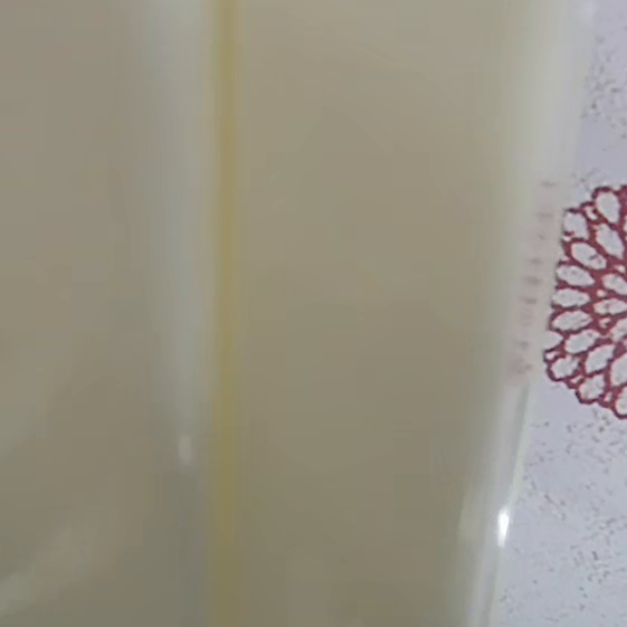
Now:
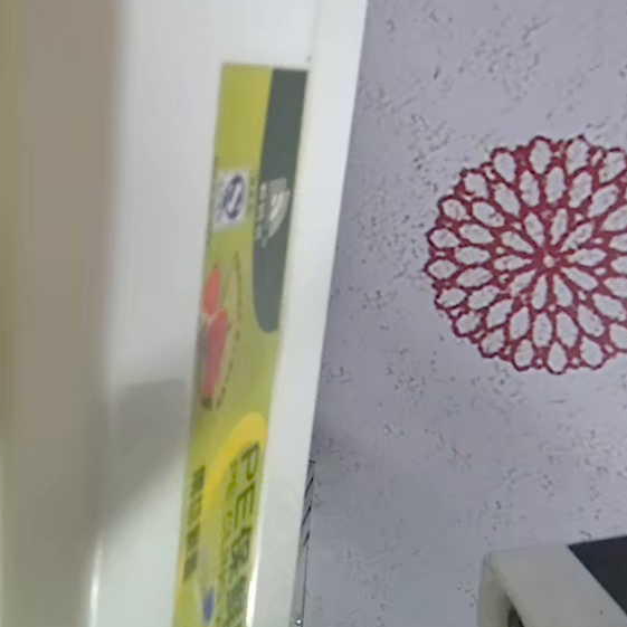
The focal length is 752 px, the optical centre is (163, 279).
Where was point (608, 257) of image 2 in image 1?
out of view
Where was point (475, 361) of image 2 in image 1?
[572, 407]
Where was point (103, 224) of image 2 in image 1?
moved
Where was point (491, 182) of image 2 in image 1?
[592, 223]
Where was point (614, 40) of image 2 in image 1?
out of view
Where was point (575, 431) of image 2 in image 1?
out of view
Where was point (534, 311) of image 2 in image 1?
out of view
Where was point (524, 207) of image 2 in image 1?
out of view
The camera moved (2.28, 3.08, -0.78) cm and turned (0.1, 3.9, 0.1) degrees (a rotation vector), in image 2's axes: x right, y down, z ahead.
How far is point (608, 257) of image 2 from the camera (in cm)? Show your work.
In image 1: out of view, so can't triangulate
Estimated depth: about 53.7 cm
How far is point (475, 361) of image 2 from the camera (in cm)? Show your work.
In image 1: (572, 407)
Lens distortion: small, but non-square pixels can throw off triangulation
Estimated depth: about 60.3 cm
